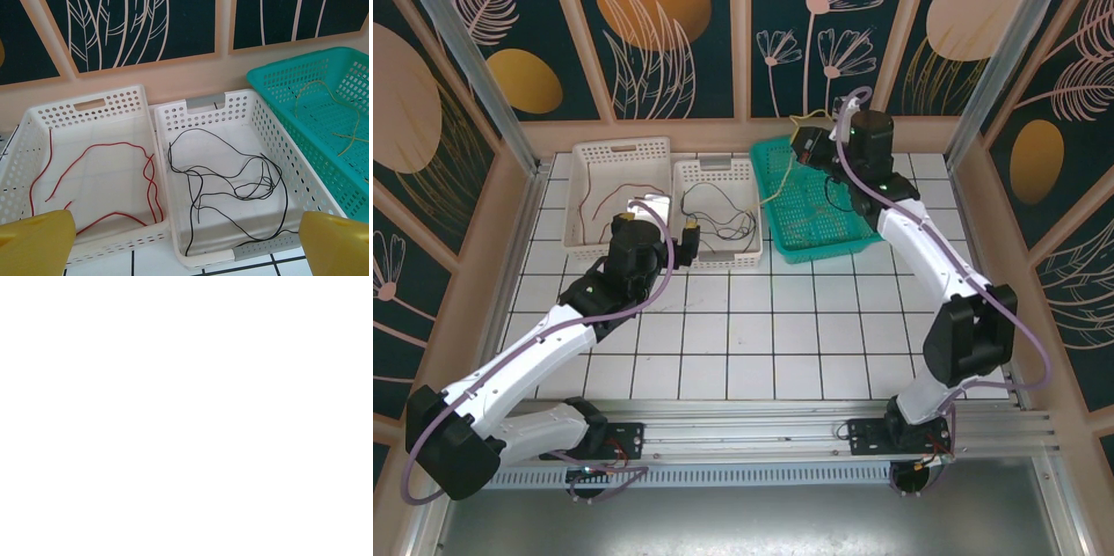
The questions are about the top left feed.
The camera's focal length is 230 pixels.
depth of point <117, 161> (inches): 18
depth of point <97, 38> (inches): 18
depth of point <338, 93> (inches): 21
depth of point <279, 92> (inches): 20
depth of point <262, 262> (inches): 12
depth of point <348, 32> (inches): 21
